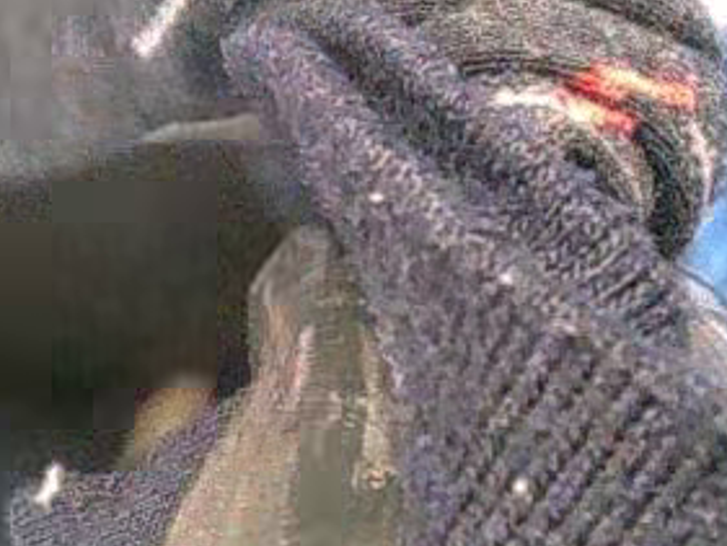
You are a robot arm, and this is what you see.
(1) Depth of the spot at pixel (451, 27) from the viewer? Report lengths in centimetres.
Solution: 7.4
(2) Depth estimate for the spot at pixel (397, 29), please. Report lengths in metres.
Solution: 0.072
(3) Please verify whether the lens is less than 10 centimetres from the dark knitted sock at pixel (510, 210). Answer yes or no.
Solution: Yes.
